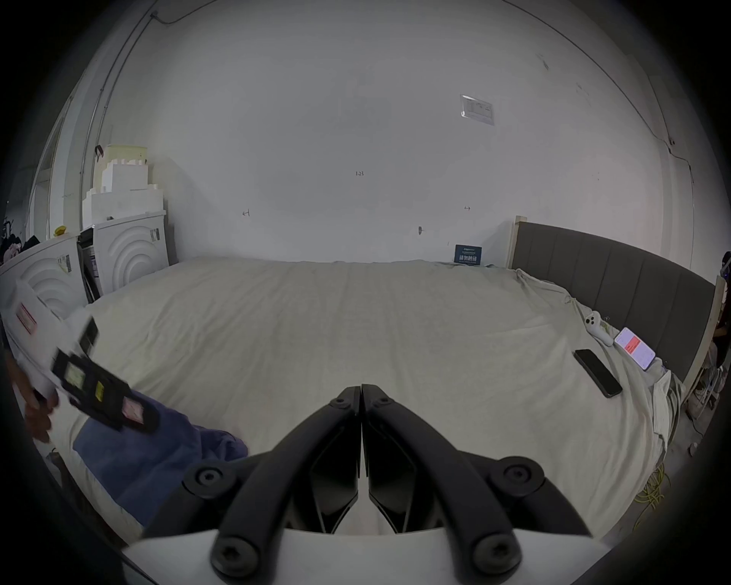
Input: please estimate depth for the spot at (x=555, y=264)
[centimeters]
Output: It's roughly 71.6 cm from the lens.
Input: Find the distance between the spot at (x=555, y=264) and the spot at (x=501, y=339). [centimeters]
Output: Around 65.5 cm, point to point.
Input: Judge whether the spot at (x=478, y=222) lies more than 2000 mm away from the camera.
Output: No
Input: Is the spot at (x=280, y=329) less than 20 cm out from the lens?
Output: No
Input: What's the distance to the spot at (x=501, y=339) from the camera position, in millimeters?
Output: I'd say 425 mm.
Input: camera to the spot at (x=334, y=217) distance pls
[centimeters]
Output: About 108.0 cm.
